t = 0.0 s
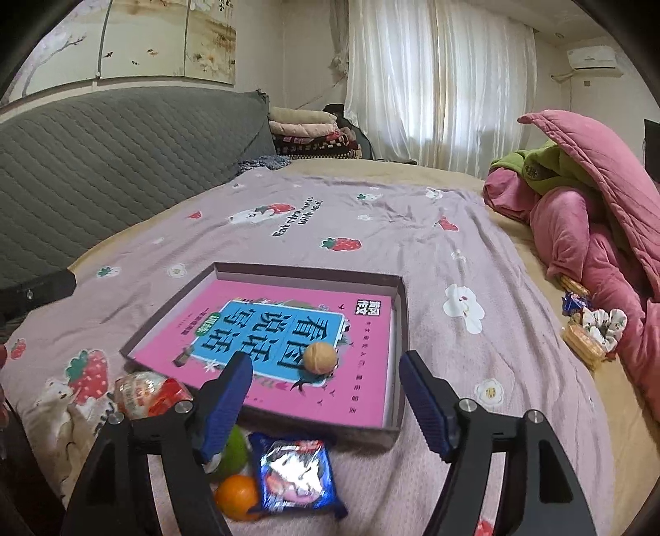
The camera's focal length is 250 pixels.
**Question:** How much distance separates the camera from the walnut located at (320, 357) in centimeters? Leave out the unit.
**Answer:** 22.3

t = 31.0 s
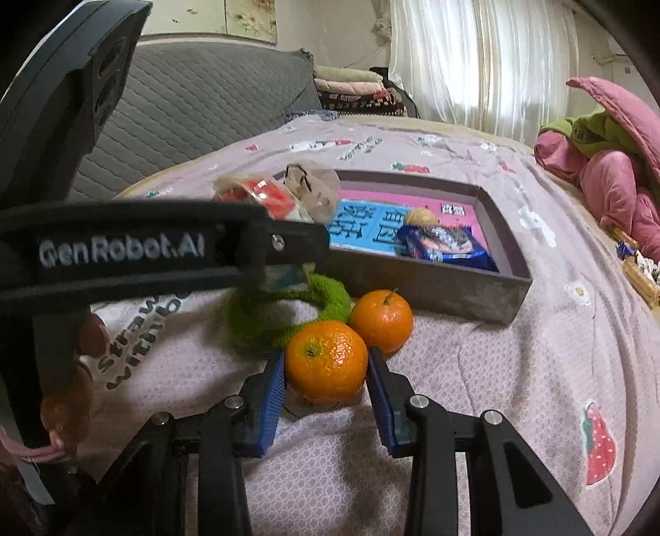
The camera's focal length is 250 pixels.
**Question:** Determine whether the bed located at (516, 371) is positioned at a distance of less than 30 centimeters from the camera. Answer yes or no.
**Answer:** Yes

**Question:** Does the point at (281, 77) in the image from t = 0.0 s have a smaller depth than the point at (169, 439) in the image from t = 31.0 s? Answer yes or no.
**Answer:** No

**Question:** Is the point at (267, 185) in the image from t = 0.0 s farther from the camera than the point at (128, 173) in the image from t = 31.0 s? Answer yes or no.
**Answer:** Yes

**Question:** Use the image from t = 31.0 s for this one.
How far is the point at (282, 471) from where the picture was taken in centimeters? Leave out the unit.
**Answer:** 9.4

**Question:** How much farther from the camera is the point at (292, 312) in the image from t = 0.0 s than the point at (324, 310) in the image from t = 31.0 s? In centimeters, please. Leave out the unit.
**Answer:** 16.8

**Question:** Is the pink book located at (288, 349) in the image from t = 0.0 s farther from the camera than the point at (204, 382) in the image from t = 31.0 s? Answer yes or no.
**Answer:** Yes

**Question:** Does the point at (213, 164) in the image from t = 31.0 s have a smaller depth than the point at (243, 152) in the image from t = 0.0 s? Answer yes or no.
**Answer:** Yes

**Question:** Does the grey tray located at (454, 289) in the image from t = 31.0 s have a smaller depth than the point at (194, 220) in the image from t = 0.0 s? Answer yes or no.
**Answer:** Yes

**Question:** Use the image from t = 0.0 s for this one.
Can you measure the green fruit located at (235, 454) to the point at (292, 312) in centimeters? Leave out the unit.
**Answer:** 19.3

